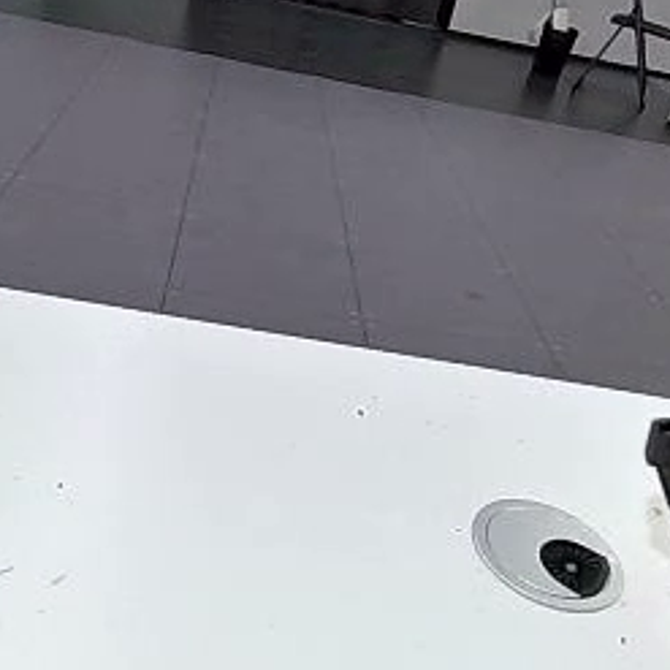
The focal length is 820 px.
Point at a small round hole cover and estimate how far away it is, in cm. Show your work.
Pixel: (543, 552)
Edge pixels: (481, 516), (618, 598)
Apparent size = √((618 - 481)² + (598 - 516)²) = 160 px
True size ≈ 6.0 cm
Depth = focal length · true size / apparent size = 820 · 6.0 / 160 = 30.8 cm
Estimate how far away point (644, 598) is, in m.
0.32
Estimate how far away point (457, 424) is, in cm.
38.9
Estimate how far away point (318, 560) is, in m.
0.30
